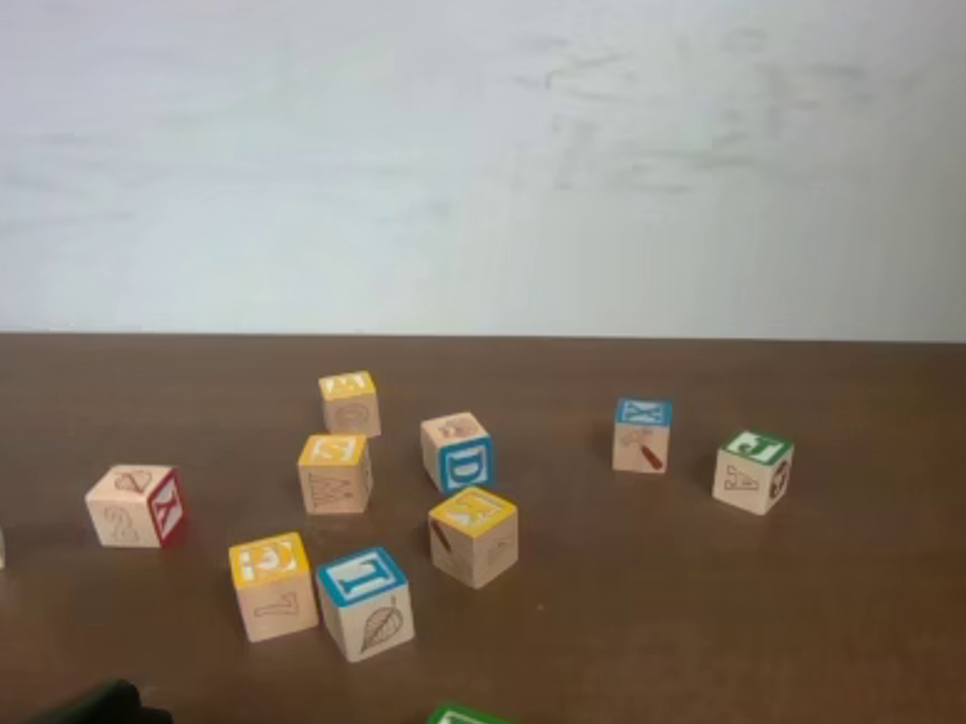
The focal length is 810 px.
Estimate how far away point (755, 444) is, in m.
0.43
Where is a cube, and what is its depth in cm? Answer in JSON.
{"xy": [471, 523], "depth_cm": 36.4}
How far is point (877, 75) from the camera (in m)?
0.53
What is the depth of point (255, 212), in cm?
58.0
